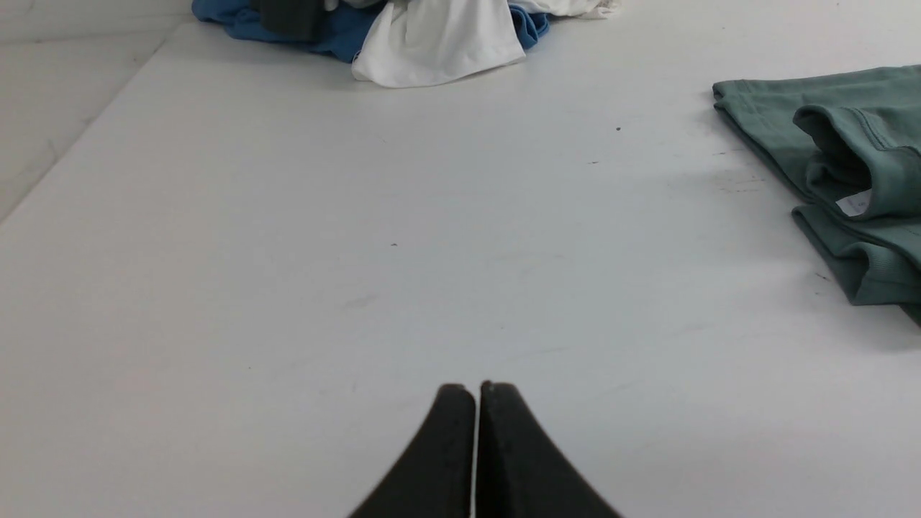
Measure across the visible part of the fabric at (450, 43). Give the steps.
Actual span ~ 12.9 cm
Edge pixels: (365, 43), (519, 43)
Span in the image = 519 - 365 = 154 px
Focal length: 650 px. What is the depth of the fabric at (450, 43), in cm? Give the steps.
Depth = focal length * actual span / span in the image = 650 * 12.9 / 154 = 54.4 cm
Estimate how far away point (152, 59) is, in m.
0.651
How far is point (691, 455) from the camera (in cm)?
25.4
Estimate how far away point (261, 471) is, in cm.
26.9
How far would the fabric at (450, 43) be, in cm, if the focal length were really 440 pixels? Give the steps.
Depth = focal length * actual span / span in the image = 440 * 12.9 / 154 = 36.9 cm
